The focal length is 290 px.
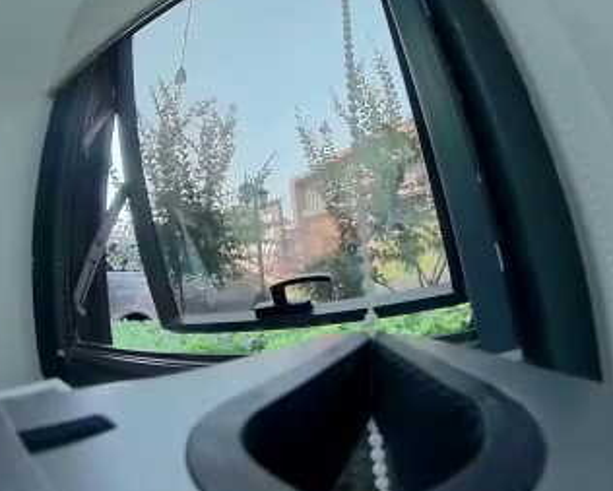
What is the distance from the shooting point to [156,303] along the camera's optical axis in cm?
69.5

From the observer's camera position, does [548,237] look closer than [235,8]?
Yes

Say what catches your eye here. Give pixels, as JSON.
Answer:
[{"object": "chain", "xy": [348, 26]}]

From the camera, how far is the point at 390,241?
46.8cm

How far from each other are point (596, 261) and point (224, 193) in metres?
0.58

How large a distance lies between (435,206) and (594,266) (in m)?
0.31

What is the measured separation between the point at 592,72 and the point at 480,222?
0.14 meters

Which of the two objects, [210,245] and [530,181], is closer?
[530,181]

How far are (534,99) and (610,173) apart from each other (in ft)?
0.31

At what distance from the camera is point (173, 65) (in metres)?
0.59

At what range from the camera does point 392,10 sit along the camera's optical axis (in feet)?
0.79

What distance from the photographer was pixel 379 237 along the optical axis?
0.47m

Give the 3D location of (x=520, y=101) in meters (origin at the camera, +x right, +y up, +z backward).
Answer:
(0.156, 0.103, -0.160)

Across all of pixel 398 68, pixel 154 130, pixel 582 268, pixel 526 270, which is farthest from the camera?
pixel 154 130

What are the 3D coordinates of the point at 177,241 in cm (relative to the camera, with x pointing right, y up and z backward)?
(-28.8, 0.3, -65.7)

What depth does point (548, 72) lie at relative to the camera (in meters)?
0.12

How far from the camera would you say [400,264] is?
1.537ft

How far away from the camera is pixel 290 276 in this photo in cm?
55.9
